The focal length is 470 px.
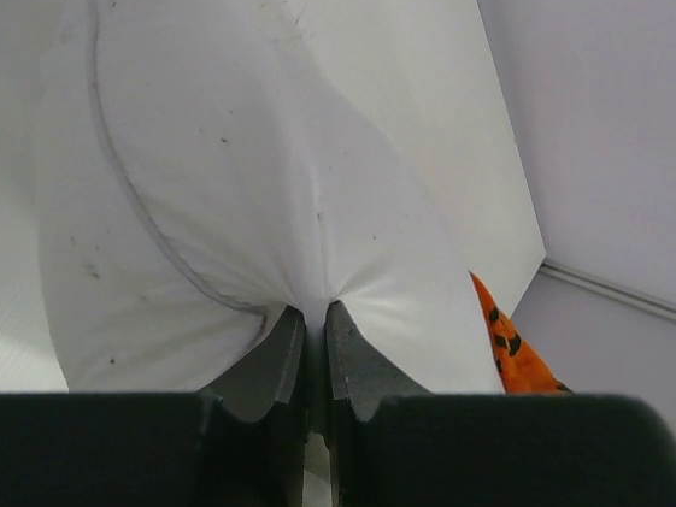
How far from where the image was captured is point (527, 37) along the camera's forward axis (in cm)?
60.8

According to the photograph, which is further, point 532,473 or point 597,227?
point 597,227

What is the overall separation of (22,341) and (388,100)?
0.413 meters

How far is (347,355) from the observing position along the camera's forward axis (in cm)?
9.5

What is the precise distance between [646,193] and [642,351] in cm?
42.3

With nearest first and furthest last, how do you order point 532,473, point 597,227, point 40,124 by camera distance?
1. point 532,473
2. point 40,124
3. point 597,227

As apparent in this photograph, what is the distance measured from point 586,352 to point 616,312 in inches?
4.43

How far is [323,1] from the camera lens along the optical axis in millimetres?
416

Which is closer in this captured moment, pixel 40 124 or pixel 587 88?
pixel 40 124

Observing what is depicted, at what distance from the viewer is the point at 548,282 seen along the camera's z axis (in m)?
1.148

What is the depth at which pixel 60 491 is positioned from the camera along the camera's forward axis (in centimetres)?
2.9

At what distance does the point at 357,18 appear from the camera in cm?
45.0

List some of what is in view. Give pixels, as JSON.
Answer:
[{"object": "pillow", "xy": [235, 171]}]

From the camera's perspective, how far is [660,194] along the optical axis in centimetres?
71.6

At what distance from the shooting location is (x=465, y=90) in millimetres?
623

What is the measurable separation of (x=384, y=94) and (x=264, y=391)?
483 millimetres

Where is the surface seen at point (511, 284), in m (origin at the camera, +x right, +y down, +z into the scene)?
(0.360, 0.065, 0.994)

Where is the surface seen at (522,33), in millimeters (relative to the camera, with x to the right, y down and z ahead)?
(236, -283, 607)
